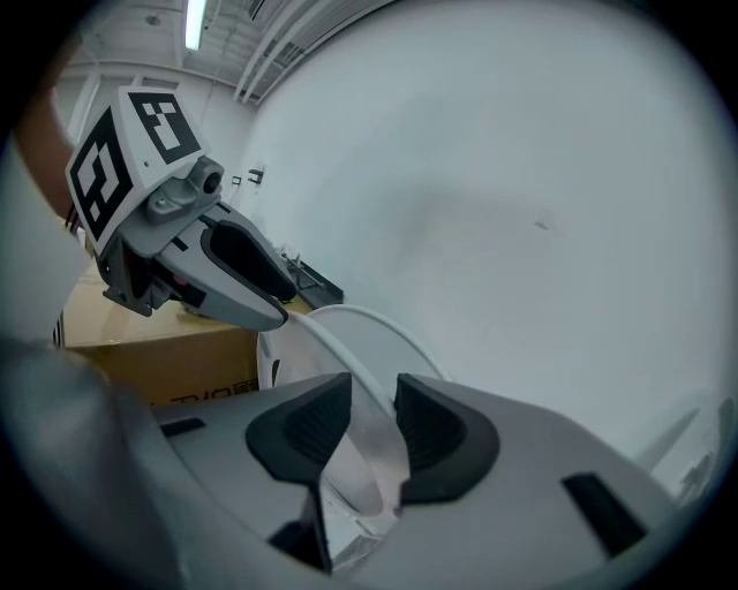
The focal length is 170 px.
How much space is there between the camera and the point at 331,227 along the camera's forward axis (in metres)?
0.581

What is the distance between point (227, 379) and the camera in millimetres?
338

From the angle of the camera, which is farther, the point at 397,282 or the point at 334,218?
the point at 334,218

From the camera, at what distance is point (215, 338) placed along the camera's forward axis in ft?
0.923

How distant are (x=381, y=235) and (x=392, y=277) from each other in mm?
119

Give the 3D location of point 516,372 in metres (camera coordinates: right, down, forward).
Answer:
(0.289, 0.167, 0.273)

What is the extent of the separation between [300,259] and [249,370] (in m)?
0.473

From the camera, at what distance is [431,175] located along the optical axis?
360mm

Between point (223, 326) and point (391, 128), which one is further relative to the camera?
point (391, 128)

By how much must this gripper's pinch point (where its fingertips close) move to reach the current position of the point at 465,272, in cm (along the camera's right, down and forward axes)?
(19.9, -9.0, 22.8)

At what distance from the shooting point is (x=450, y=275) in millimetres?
354

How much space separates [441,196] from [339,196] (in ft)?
1.159

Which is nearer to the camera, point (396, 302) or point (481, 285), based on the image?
point (481, 285)

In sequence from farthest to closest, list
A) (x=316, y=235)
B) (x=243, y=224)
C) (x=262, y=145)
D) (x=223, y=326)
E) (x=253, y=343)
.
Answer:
(x=262, y=145) → (x=316, y=235) → (x=253, y=343) → (x=223, y=326) → (x=243, y=224)

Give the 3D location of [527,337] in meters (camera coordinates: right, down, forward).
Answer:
(0.297, 0.090, 0.263)

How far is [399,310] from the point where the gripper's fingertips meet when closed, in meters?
0.335

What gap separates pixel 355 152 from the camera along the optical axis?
0.500 metres

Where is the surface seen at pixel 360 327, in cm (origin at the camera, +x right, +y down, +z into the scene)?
(-1.6, 4.8, 21.9)

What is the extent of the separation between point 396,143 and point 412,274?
15.08 inches

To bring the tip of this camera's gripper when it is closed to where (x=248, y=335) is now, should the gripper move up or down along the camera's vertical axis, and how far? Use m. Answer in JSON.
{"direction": "down", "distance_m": 0.052}

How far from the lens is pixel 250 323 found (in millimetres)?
104

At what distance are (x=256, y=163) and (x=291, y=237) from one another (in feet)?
4.297

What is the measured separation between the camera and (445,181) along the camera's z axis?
342mm

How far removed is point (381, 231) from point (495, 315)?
0.341 meters

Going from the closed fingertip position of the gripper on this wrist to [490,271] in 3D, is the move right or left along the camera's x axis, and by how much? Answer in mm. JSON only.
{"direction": "right", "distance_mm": 239}

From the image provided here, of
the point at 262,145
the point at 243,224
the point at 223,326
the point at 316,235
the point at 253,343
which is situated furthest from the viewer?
the point at 262,145

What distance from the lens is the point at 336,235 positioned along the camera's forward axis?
0.567 metres
